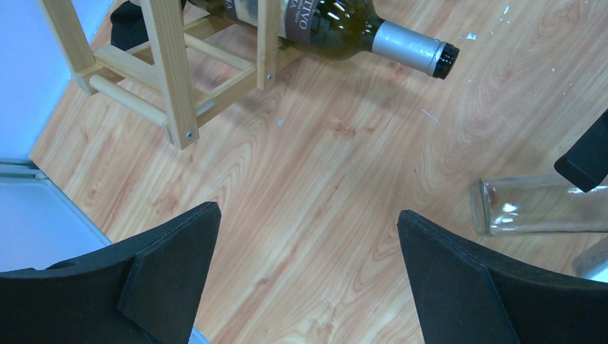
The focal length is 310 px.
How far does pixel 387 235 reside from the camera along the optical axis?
34.5 cm

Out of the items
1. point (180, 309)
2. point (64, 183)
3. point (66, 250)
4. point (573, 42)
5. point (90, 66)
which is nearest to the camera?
point (180, 309)

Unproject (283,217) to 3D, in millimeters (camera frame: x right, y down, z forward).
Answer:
(-32, 52, 381)

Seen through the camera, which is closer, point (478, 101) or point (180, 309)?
point (180, 309)

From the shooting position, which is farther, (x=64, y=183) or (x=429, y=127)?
(x=64, y=183)

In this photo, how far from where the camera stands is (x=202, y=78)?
0.42 m

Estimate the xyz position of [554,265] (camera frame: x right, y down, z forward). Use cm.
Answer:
(24.0, 8.8, 29.9)

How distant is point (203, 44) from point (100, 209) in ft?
1.03

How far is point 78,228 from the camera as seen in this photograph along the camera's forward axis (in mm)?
492

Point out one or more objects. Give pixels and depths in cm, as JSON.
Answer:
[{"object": "rack", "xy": [176, 72], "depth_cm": 19.7}]

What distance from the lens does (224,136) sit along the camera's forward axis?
1.340 feet

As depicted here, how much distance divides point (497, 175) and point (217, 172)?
0.33 meters

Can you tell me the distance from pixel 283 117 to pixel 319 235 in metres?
0.15

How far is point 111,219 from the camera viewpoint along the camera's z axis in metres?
0.46

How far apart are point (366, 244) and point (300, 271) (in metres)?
0.09

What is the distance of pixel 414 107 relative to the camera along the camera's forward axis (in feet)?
1.12

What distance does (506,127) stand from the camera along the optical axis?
1.037 ft

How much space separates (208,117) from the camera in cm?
26.0
